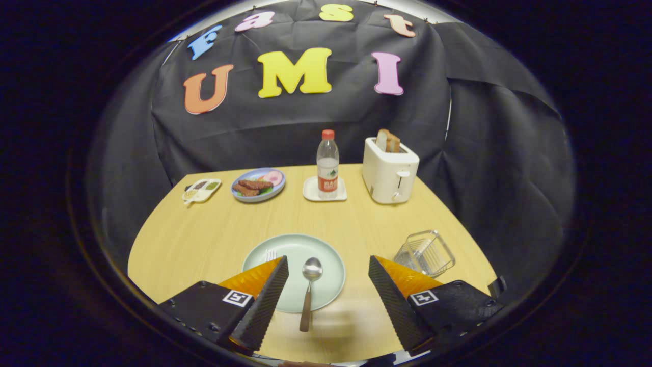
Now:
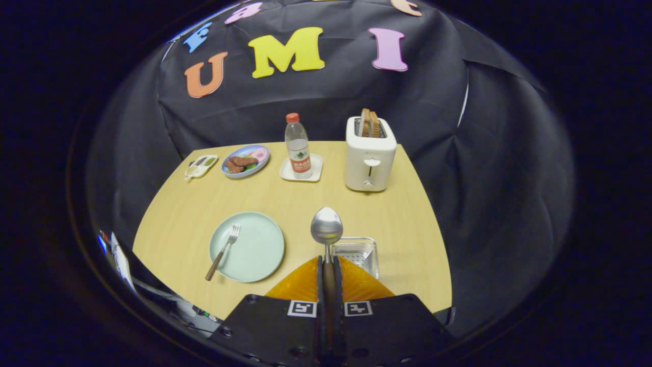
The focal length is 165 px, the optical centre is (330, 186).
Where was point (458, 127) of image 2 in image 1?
[445, 142]
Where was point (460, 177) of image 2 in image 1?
[454, 186]
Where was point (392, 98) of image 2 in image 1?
[388, 122]
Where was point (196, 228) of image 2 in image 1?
[210, 259]
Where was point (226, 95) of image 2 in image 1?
[228, 113]
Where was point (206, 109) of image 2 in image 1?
[204, 128]
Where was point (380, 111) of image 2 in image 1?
hidden
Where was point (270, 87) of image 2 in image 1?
[276, 109]
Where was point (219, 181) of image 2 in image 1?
[230, 206]
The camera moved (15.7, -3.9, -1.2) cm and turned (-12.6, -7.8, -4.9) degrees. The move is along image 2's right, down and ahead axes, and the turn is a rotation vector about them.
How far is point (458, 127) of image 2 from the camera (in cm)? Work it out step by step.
Match in image 1: (445, 142)
Lens distortion: too large to triangulate
Estimated depth ≈ 64.5 cm
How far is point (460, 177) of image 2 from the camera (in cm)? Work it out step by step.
Match in image 1: (454, 186)
Lens distortion: too large to triangulate
Estimated depth ≈ 69.9 cm
